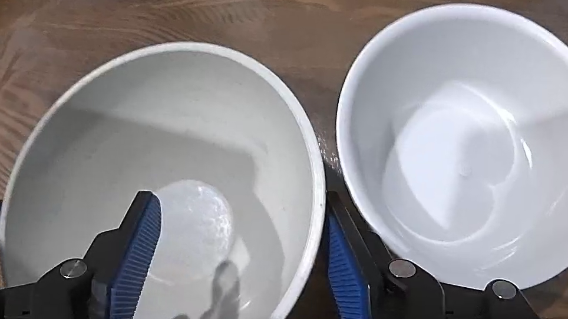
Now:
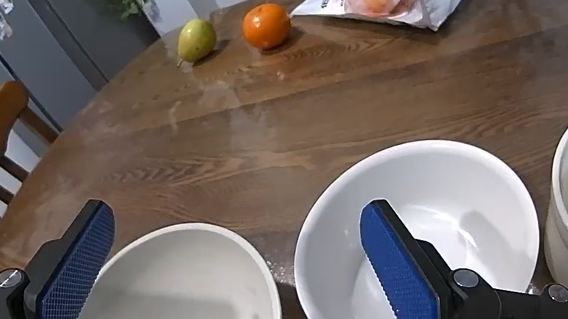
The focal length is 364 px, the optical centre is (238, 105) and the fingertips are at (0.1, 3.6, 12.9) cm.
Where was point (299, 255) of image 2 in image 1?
[344, 112]
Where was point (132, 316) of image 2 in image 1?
[106, 147]
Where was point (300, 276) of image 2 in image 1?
[345, 139]
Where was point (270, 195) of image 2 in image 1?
[282, 31]
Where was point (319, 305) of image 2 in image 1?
[363, 179]
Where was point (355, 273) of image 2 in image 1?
[387, 149]
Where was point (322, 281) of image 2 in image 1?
[363, 149]
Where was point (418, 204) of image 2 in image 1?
[469, 83]
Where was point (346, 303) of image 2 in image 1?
[376, 184]
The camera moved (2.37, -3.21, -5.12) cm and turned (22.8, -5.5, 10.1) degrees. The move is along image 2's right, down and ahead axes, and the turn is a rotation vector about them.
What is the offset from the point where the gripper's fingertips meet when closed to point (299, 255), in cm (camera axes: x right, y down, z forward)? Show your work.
Match in image 1: (344, 112)
Lens distortion: large, but it mostly cancels out here
Without the rotation = (344, 112) rotated by (-22.8, 5.5, -10.1) degrees = (407, 243)
Parallax in x = 407 − 299 = 108 px
Pixels from centre = 407 − 238 = 169 px
Depth = (focal length × move right − pixels from centre × move ahead) ÷ parallax = (364 × 2.37 − 169 × (-5.12)) ÷ 108 = (862.68 − (-865.28)) ÷ 108 = 1727.96 ÷ 108 = 16.0 cm
Right of the camera ≈ 2.9 cm
Down from the camera ≈ 7.1 cm
From the fingertips = (right, down, depth) − fingertips = (2.9, 7.1, 16.0) − (0.1, 3.6, 12.9) = (2.8, 3.5, 3.1) cm
Between the fingers? no
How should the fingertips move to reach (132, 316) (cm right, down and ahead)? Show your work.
Match in image 1: (106, 147)
Lens distortion: too large to triangulate
Depth by eye ≈ 20.5 cm
Right of the camera ≈ -7.1 cm
Down from the camera ≈ 14.1 cm
From the fingertips = (right, down, depth) − fingertips = (-7.1, 14.1, 20.5) − (0.1, 3.6, 12.9) = (-7.2, 10.5, 7.6) cm
Between the fingers? no
